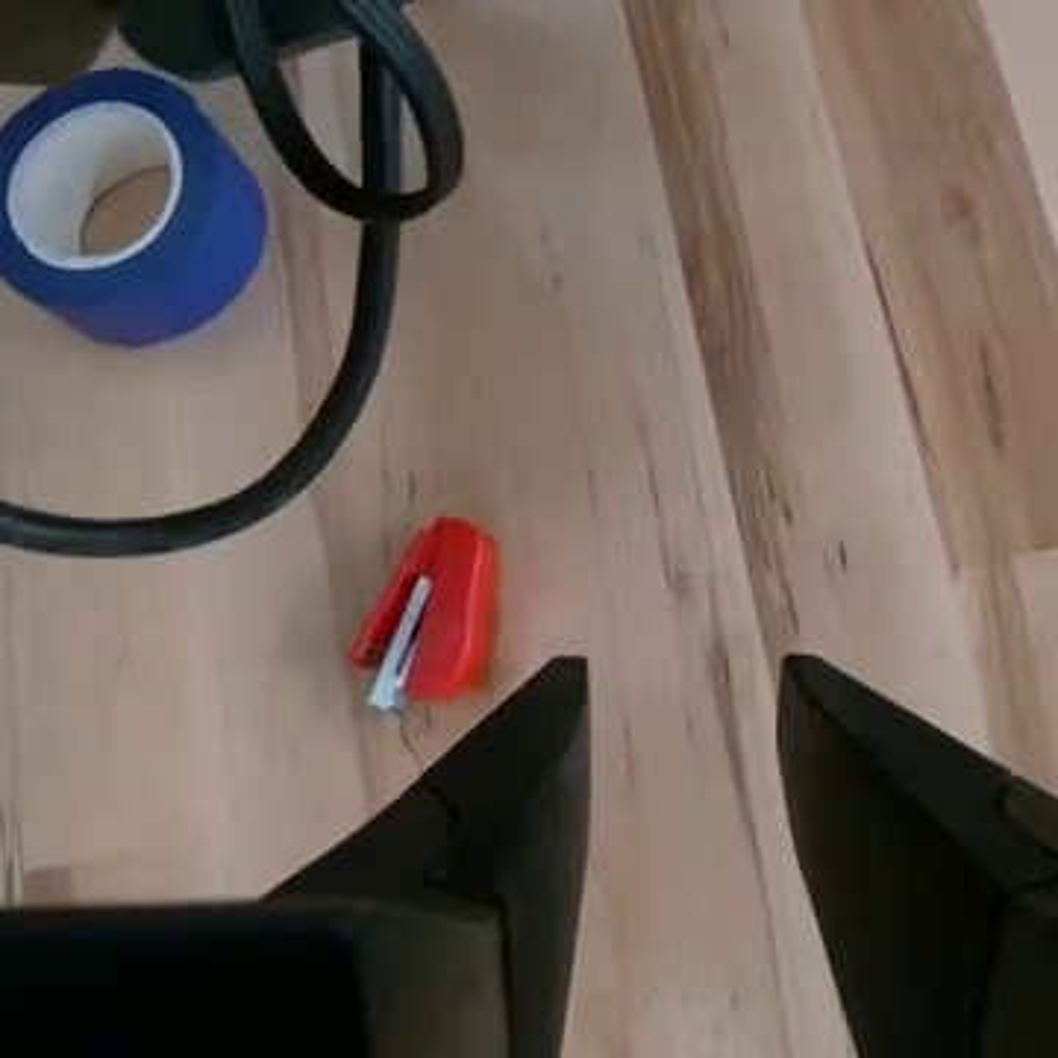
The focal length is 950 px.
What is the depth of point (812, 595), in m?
0.21
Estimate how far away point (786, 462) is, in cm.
22.2
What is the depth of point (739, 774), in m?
0.21
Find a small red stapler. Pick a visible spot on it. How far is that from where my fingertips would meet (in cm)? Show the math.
Where the fingertips would meet: pixel (696, 692), depth ~ 10.9 cm
Small red stapler: pixel (430, 612), depth ~ 20.6 cm
Forward = object depth - fingertip depth = 20.6 - 10.9 = 9.7 cm
Right of the fingertips ~ -4.8 cm
Down from the fingertips ~ -0.1 cm
Straight-line distance = sqrt(forward**2 + right**2 + down**2) = sqrt(9.7**2 + (-4.8)**2 + (-0.1)**2) = 10.8 cm
